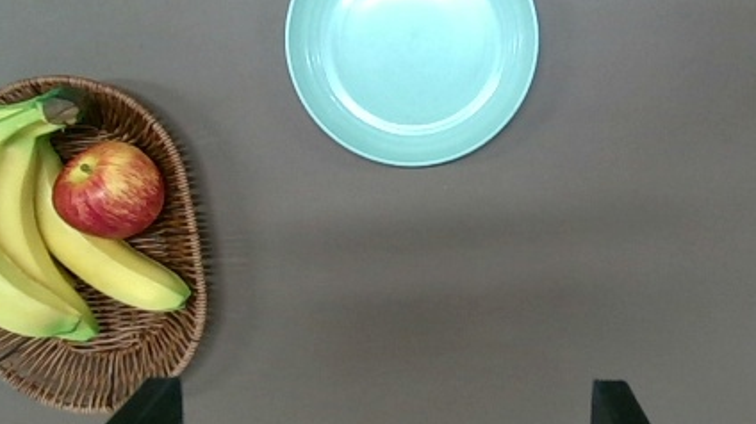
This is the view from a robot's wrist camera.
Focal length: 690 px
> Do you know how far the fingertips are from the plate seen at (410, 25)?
42.1 cm
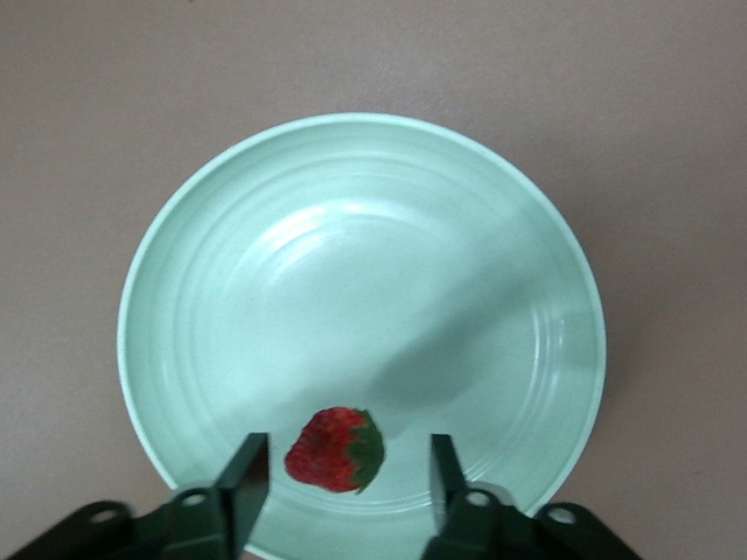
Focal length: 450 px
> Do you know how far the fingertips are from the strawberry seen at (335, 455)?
1.1 cm
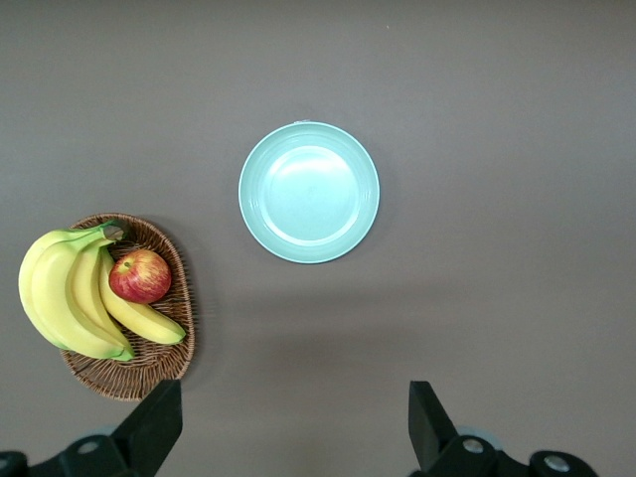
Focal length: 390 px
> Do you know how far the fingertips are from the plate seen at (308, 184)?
42.1 cm
